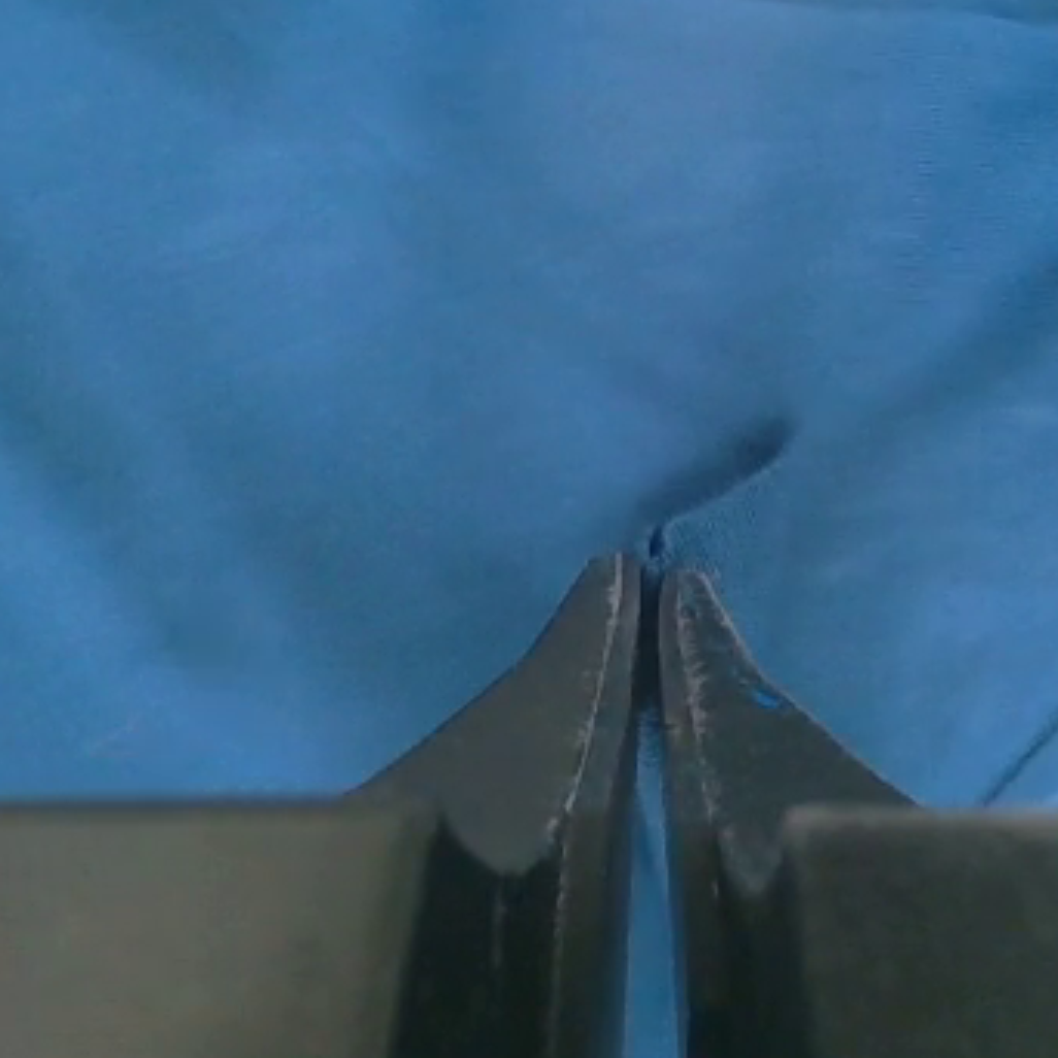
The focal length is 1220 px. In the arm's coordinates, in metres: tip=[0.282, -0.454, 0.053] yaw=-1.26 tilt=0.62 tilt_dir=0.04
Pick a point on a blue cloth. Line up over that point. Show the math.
Blue cloth: at (329, 165)
Where the gripper would land: (627, 548)
Offset right in the picture ≈ -0.035 m
Offset up in the picture ≈ 0.051 m
Picture right, in the arm's axes = (cos(yaw), sin(yaw)) = (cos(-1.26), sin(-1.26)) = (0.306, -0.952)
Picture up, in the arm's axes = (-sin(yaw), cos(yaw)) = (0.952, 0.306)
Move = offset right * picture right + offset up * picture up = -0.035 * (0.306, -0.952) + 0.051 * (0.952, 0.306) = (0.038, 0.049) m
New position = tip + move = (0.282, -0.454) + (0.038, 0.049) = (0.320, -0.405) m
Length of the move = sqrt(0.038^2 + 0.049^2) = 0.062 m
Lined up to begin with (within 0.02 m)? 0.062 >= 0.02, so no
